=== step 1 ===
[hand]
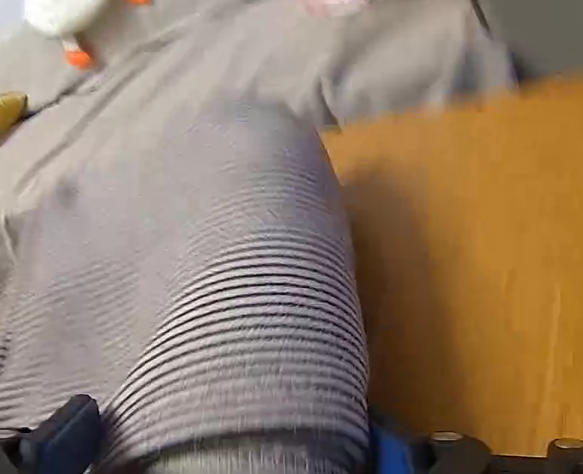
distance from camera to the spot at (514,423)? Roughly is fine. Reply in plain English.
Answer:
It's about 150 mm away.
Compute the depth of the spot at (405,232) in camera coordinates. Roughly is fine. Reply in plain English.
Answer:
I'd say 238 mm.
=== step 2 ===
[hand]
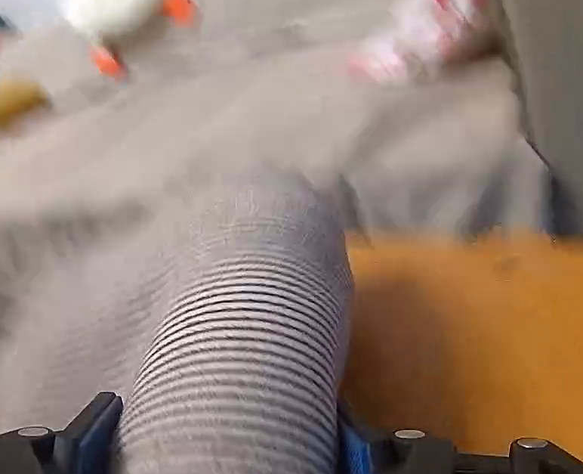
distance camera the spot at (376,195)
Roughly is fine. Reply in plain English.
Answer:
I'd say 579 mm.
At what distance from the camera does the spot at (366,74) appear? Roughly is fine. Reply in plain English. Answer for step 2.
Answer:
Its depth is about 752 mm.
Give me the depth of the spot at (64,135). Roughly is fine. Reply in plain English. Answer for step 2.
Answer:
Depth: 1156 mm.
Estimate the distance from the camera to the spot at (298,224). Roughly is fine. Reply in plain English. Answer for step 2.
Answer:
Around 168 mm.
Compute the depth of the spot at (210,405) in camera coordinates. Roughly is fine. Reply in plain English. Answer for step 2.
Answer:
Close to 107 mm.
